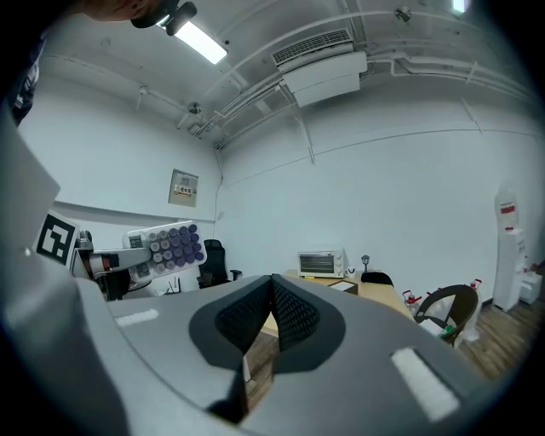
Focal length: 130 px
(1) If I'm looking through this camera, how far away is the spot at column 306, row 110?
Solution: 1.59 m.
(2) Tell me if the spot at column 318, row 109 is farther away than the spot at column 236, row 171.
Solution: No.
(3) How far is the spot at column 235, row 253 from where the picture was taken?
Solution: 2.00 m.
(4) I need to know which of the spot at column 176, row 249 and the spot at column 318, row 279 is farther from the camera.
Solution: The spot at column 318, row 279.
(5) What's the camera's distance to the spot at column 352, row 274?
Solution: 0.95 m.
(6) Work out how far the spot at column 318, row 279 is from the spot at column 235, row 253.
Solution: 1.40 m.
